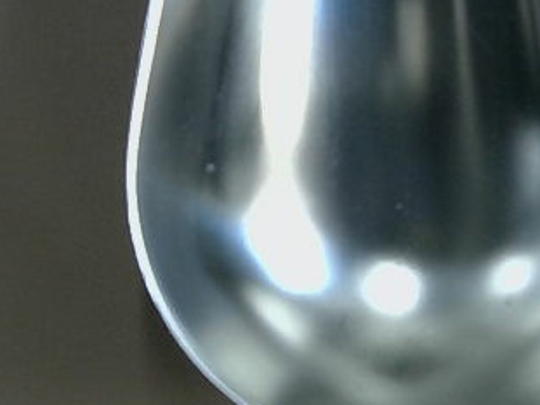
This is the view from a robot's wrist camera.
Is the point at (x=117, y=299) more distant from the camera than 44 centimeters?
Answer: No
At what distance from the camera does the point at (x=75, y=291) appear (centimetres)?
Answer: 19.1 centimeters
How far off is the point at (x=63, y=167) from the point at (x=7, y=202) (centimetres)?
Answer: 1.6 centimeters
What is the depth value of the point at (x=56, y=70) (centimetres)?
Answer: 18.7 centimeters
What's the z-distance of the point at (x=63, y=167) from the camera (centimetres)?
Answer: 18.8 centimeters
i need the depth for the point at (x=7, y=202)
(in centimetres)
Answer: 19.1 centimeters
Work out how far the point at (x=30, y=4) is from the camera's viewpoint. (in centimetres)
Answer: 18.6 centimeters
